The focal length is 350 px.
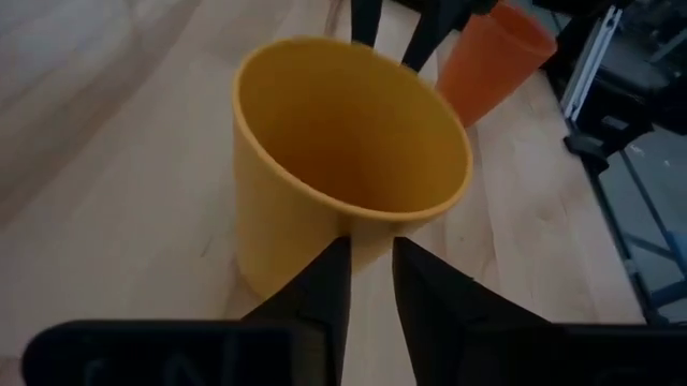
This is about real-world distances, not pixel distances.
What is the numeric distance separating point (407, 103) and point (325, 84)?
37 millimetres

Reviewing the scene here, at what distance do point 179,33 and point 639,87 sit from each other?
0.678m

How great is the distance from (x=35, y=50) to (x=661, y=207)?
2691 mm

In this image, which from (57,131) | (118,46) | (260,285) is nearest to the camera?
(260,285)

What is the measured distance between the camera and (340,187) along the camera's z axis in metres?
0.196

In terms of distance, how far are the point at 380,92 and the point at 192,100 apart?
17.0 centimetres

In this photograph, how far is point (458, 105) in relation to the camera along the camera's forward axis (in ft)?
1.135

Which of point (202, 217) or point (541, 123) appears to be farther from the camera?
point (541, 123)

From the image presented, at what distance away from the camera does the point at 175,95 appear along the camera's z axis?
0.844 feet

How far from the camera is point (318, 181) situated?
19.6 centimetres

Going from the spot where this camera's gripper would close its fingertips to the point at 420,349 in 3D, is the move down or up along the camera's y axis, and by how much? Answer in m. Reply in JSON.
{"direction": "down", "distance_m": 0.018}

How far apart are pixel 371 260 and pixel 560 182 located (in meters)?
0.340

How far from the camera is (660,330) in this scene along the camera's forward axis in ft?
0.115

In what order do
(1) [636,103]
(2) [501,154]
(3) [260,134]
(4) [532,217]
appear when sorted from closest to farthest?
1. (3) [260,134]
2. (4) [532,217]
3. (2) [501,154]
4. (1) [636,103]

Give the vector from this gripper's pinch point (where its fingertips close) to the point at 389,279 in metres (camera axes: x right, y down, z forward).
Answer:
(0.019, 0.036, 0.122)

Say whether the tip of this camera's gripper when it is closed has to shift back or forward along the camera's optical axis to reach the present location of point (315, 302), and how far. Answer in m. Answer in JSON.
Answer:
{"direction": "back", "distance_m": 0.044}

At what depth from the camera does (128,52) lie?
0.266 meters

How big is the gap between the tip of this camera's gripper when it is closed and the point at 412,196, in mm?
55

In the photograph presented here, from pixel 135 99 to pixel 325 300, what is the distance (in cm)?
24.5

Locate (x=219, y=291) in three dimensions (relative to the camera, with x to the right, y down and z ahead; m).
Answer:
(-0.069, 0.052, 0.190)

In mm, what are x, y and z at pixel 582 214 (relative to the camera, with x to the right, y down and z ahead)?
(246, 19, 358)

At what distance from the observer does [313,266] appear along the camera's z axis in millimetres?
84

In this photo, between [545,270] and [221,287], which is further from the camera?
[545,270]

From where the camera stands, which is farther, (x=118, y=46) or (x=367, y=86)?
(x=118, y=46)

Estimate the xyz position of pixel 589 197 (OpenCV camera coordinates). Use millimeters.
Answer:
(271, 1, 383)

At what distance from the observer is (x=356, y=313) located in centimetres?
21.0

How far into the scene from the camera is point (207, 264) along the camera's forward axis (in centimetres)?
19.6
